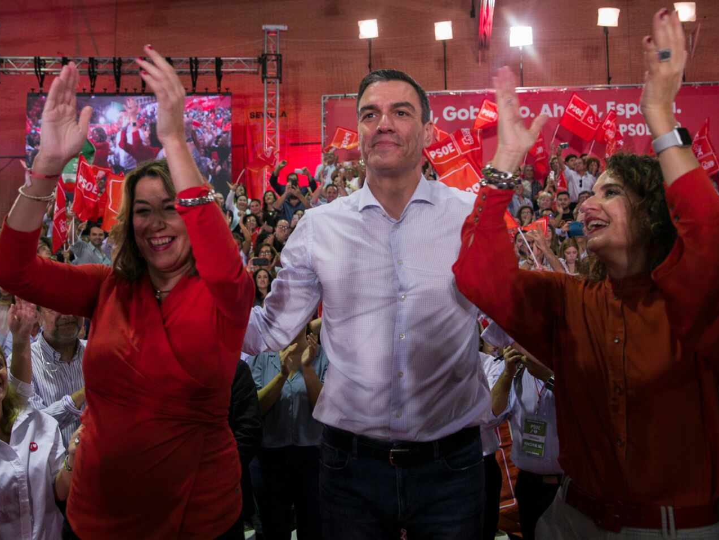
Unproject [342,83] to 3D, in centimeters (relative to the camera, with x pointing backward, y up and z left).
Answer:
(-1379, 362, 34)

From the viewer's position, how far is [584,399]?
5.58 feet

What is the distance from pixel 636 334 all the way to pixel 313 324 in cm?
203

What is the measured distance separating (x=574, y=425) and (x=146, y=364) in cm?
105

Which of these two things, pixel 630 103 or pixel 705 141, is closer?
pixel 705 141

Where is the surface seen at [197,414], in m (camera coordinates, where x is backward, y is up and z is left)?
(-1.78, -0.36, 0.40)

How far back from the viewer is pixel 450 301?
75.6 inches

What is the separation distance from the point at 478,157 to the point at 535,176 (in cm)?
320

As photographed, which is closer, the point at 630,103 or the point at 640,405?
the point at 640,405

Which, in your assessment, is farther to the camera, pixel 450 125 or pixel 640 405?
pixel 450 125

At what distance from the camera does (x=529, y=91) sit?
1199cm

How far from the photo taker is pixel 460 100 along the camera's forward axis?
12.0 meters

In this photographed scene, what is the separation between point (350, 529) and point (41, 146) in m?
1.23

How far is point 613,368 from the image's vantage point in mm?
1660

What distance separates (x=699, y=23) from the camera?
13.0m

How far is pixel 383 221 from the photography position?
6.67 ft

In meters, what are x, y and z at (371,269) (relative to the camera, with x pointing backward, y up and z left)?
(-1.96, 0.00, -0.03)

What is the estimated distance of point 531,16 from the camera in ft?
44.0

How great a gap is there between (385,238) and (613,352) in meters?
0.69

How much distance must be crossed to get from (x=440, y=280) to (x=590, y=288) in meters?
0.39

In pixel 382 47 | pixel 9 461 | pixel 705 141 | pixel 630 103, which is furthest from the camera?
pixel 382 47

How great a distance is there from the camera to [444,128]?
12.0 meters

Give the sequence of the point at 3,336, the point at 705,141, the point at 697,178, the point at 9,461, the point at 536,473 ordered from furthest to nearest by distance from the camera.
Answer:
the point at 705,141
the point at 3,336
the point at 536,473
the point at 9,461
the point at 697,178
